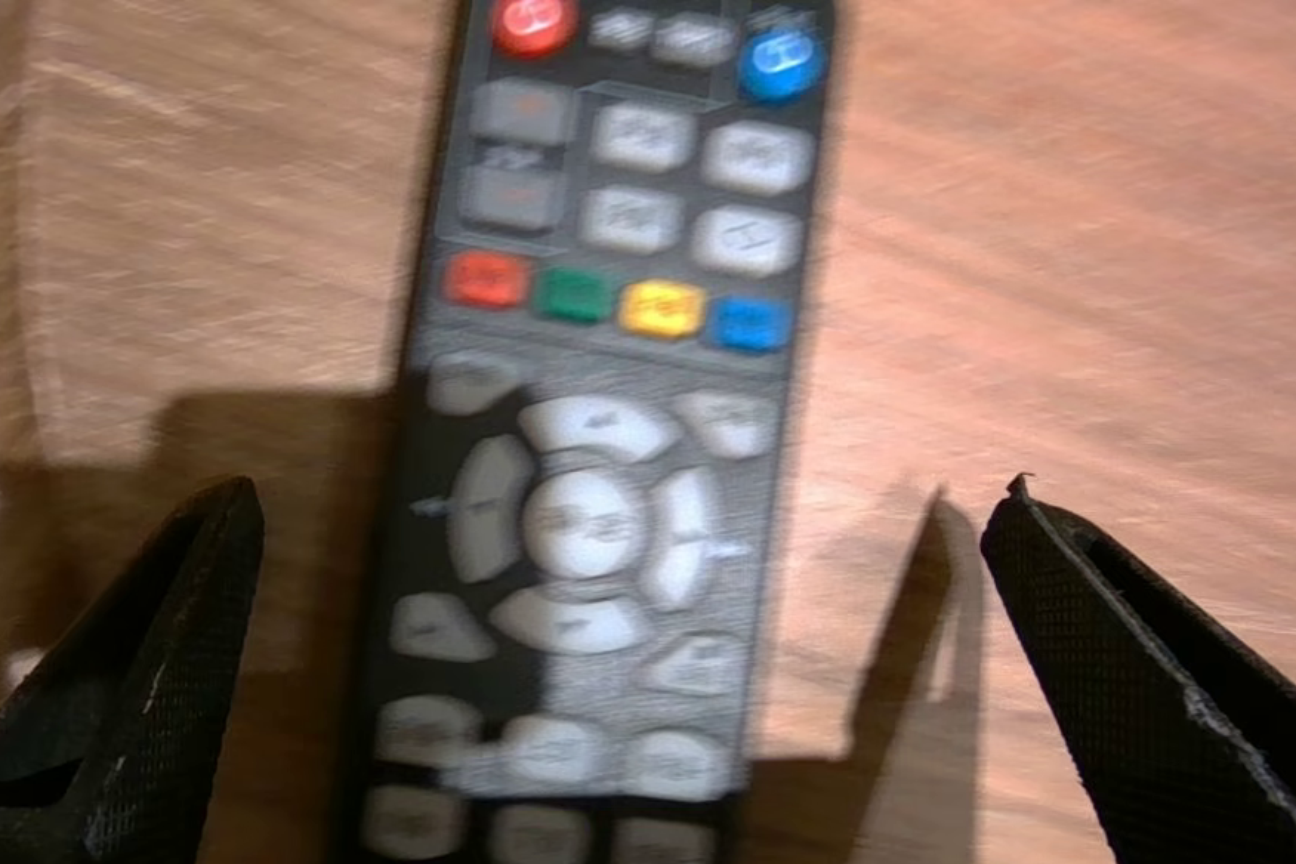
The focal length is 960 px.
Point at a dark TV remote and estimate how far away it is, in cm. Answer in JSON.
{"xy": [552, 675], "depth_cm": 11.2}
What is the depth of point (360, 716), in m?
0.110
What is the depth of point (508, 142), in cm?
11.6
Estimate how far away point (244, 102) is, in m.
0.127
